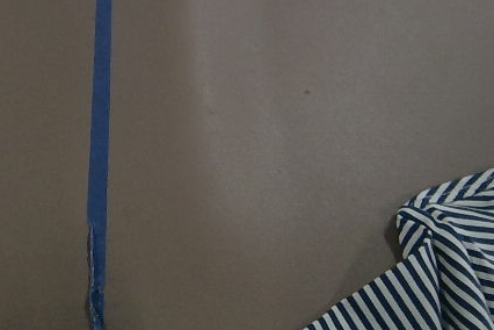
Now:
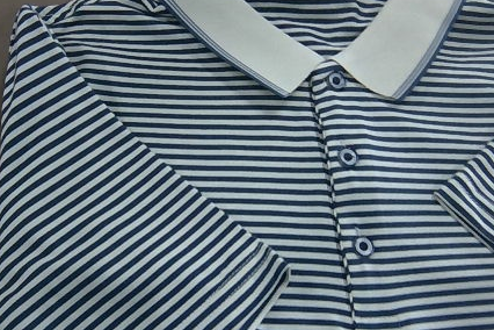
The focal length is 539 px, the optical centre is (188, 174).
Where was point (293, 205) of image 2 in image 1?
out of view
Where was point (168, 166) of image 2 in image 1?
out of view
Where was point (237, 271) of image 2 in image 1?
out of view
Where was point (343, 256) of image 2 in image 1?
out of view
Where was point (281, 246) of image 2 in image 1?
out of view
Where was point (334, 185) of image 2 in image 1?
out of view
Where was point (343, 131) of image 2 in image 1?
out of view
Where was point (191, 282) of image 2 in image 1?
out of view
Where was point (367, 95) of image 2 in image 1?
out of view
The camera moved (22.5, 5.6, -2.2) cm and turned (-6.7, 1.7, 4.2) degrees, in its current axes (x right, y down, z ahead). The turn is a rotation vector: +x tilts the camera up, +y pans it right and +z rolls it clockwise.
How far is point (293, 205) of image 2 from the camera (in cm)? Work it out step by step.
Match in image 1: out of view, so can't triangulate
Estimated depth: about 29.3 cm
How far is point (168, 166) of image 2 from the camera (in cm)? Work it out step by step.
Match in image 1: out of view, so can't triangulate
Estimated depth: about 29.3 cm
